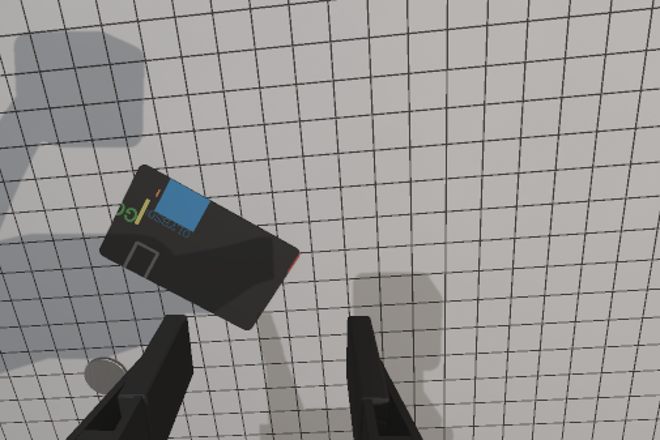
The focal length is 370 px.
the coin @ <103, 374> fingertip range: 15 cm
forward distance from the jaw tips along the approach axis to the card @ <196, 248>: 7 cm
side offset from the gripper to the card @ <196, 248>: left 4 cm
claw alignment to the point at <577, 109>: right 12 cm and up 6 cm
the point at <586, 363> ahead of fingertips along the gripper's pointing direction: 7 cm
sideways offset of the point at <586, 363> from fingertips: right 15 cm
wrist cam up-down from the gripper's centerline to the point at <586, 363>: down 7 cm
